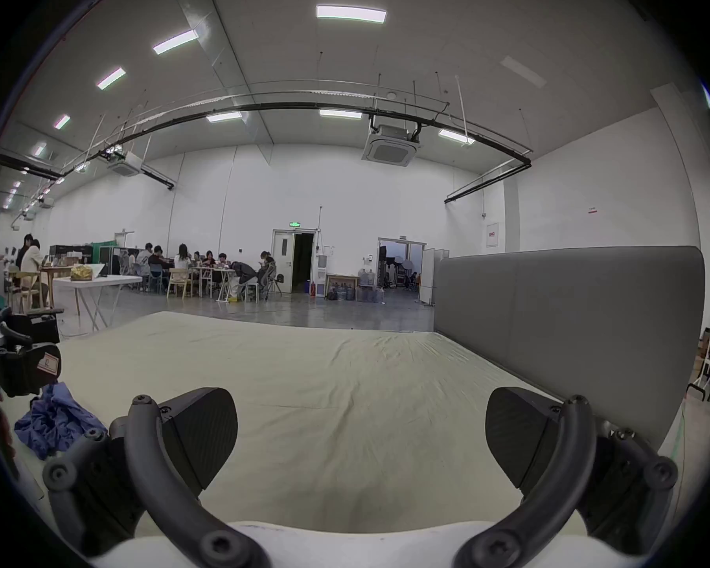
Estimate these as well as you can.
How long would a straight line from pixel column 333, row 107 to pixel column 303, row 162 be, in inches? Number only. 174.0
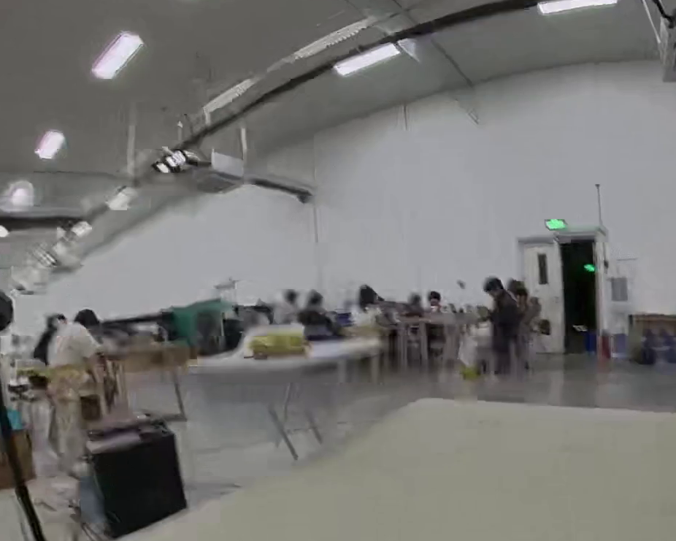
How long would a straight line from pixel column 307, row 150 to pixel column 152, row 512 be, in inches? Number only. 377.3
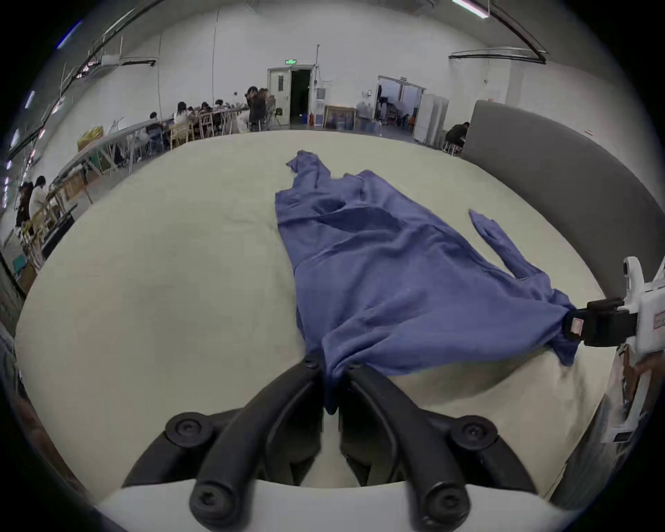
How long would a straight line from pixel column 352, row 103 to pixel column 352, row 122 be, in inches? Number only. 36.2
